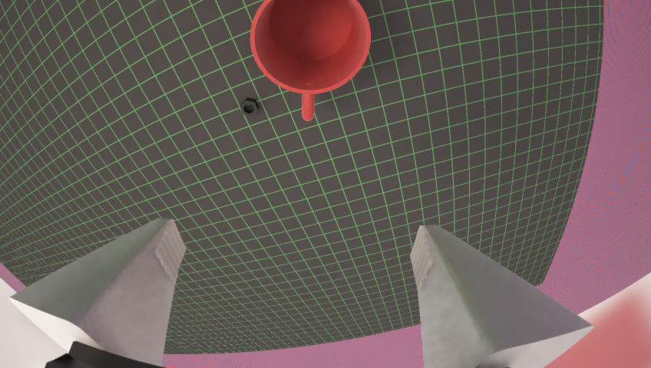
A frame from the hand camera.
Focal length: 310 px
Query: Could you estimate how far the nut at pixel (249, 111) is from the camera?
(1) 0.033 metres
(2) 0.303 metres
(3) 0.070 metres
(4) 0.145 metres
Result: 2
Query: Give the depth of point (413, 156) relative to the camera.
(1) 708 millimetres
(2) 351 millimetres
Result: 2
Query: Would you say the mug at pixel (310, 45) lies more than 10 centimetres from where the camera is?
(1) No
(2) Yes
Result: 2
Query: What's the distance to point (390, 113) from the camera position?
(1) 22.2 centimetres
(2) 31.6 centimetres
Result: 2
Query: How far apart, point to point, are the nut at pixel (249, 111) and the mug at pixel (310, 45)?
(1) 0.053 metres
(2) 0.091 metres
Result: 2
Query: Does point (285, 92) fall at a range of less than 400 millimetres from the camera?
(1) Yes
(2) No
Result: 1
